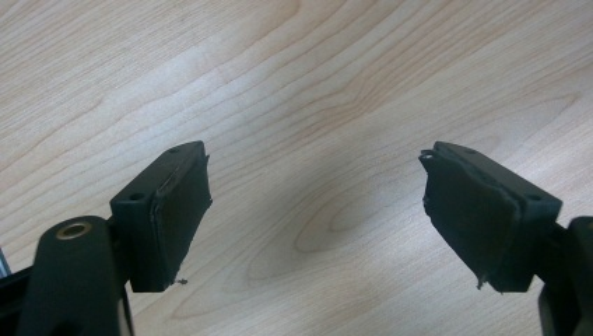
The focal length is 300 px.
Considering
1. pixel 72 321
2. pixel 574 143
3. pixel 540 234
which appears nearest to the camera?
pixel 72 321

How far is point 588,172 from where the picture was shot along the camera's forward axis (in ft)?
0.529

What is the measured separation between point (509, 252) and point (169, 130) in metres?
0.164

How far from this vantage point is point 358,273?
16.1cm

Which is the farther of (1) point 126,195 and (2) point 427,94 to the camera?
(2) point 427,94

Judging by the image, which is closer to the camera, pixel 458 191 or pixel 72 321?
pixel 72 321

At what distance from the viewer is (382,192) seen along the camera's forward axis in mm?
165

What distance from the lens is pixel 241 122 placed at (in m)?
0.171

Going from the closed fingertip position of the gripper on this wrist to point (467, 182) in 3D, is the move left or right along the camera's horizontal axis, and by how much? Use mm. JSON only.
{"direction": "right", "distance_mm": 42}

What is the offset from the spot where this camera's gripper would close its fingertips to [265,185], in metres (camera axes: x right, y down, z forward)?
(-0.022, 0.014, 0.060)

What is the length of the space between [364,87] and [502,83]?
0.252ft

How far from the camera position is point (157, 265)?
74 millimetres

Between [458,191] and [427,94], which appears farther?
[427,94]

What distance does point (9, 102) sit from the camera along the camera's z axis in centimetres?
17.8

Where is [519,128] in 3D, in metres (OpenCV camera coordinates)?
(0.122, -0.022, 0.165)

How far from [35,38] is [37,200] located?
97 millimetres

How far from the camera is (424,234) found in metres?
0.162

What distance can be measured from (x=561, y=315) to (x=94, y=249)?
97 mm

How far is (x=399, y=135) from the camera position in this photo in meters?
0.167

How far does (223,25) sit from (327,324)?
0.579 ft

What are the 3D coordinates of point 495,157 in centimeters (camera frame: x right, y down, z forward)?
(10.8, -0.6, 16.4)

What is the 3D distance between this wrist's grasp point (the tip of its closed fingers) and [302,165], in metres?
0.060

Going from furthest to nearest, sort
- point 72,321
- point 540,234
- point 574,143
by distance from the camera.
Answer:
point 574,143
point 540,234
point 72,321

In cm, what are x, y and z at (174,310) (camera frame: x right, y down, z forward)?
(-6.6, 7.7, 16.3)

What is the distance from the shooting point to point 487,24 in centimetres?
17.1

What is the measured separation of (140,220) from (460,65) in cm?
17.7

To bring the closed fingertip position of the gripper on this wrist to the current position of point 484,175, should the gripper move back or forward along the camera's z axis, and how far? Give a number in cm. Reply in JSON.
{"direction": "back", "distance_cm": 2.8}
